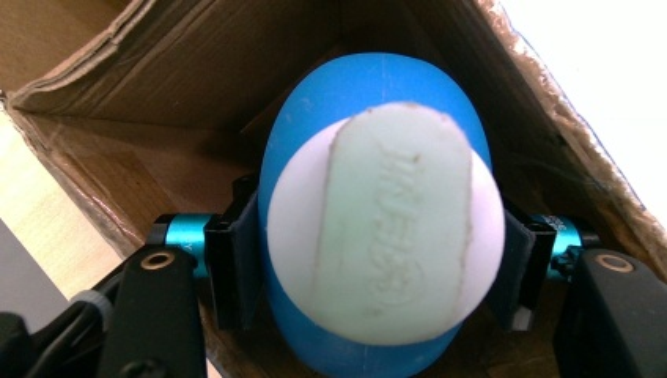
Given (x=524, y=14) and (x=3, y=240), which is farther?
(x=3, y=240)

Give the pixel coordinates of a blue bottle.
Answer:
(378, 158)

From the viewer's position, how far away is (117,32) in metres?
0.074

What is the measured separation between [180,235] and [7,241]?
303 millimetres

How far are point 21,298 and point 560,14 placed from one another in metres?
0.451

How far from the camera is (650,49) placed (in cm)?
21.7

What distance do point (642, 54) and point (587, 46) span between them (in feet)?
0.112

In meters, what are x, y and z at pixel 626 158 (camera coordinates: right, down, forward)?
(0.195, -0.020, 0.225)

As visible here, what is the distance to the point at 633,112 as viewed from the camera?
8.74 inches

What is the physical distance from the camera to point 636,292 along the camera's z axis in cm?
6.1

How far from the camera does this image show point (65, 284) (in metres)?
0.271

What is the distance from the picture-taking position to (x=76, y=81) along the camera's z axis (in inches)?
3.01

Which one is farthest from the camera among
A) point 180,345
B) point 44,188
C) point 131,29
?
point 44,188

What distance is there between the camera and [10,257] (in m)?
0.275

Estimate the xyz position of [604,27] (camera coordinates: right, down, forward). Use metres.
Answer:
(0.174, -0.104, 0.218)

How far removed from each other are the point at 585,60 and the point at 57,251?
1.345ft

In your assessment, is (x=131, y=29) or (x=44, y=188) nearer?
(x=131, y=29)

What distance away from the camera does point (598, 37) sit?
0.718 ft
